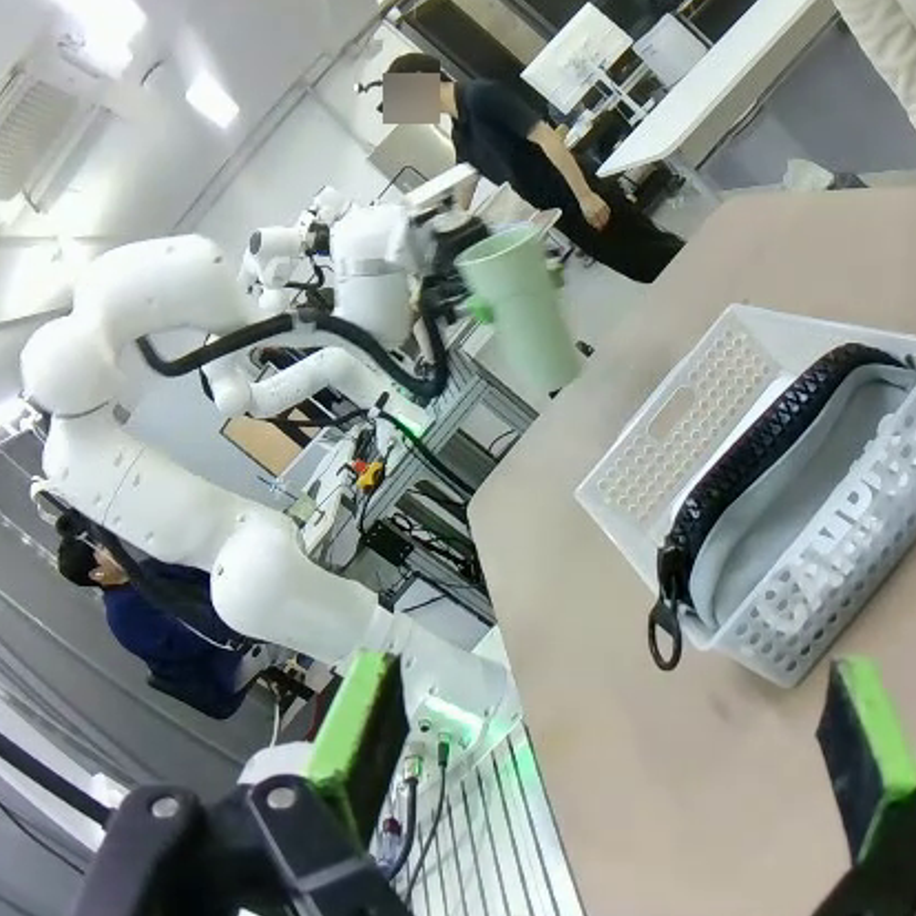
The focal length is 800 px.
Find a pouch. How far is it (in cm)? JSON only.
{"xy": [786, 476], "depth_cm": 44.1}
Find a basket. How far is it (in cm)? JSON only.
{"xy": [689, 430], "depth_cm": 67.4}
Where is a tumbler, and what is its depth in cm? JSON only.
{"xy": [523, 310], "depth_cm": 78.6}
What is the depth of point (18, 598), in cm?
309.5
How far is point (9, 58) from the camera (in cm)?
192.3
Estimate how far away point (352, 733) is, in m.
0.116
